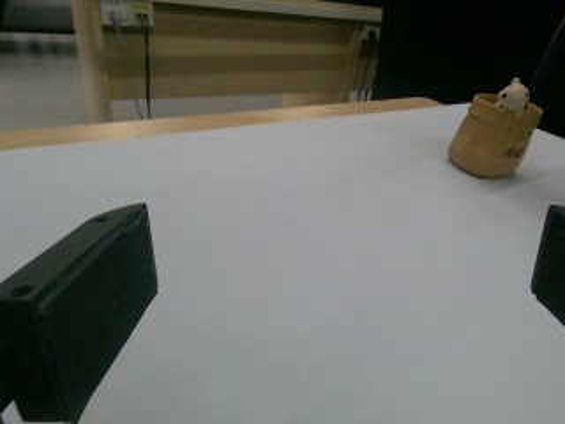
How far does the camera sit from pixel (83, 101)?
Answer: 238.9 centimeters.
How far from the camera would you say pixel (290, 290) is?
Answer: 23.9 centimeters.
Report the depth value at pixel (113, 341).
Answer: 7.7 centimeters.
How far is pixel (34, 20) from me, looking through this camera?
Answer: 326.1 centimeters.
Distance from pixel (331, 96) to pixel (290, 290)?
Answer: 191.7 centimeters.
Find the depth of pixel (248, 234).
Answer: 28.4 centimeters.
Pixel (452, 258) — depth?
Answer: 28.5 centimeters.
